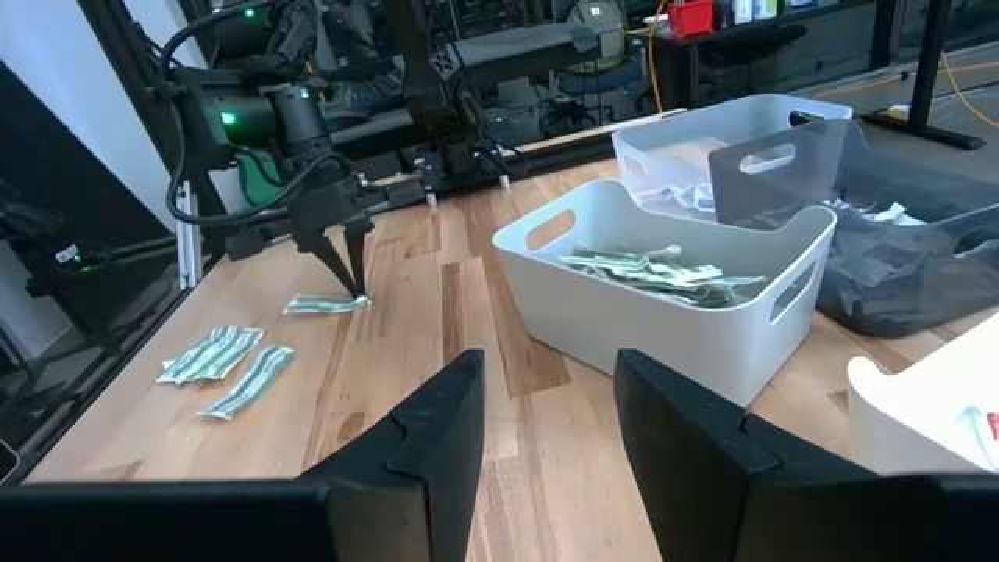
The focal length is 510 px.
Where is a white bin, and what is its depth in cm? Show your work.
Position in the image: (587, 314)
Endpoints: (494, 237), (812, 313)
Apparent size = √((812 − 494)² + (313 − 237)²) = 327 px
Actual size ≈ 21.6 cm
Distance from the camera = focal length × actual size / apparent size = 510 × 21.6 / 327 = 33.7 cm
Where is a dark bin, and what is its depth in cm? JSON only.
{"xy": [910, 278], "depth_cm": 31.5}
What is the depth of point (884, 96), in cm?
355.6
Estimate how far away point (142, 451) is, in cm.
37.3
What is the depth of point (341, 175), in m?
0.459
